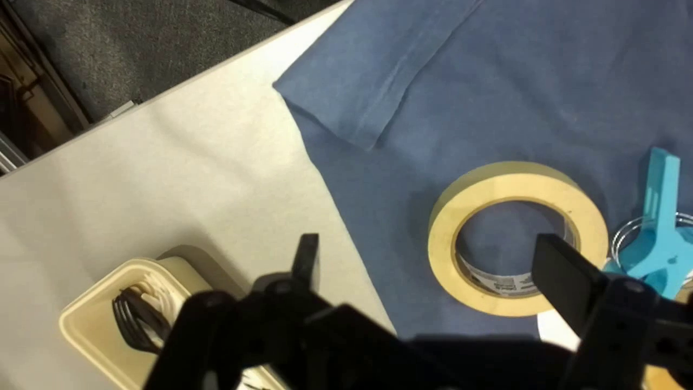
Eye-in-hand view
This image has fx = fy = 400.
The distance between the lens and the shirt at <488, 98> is 250 millimeters.
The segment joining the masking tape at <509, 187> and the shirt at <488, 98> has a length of 58 millimeters.
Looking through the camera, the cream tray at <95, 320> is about 371 millimeters away.
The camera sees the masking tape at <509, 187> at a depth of 254 millimeters.
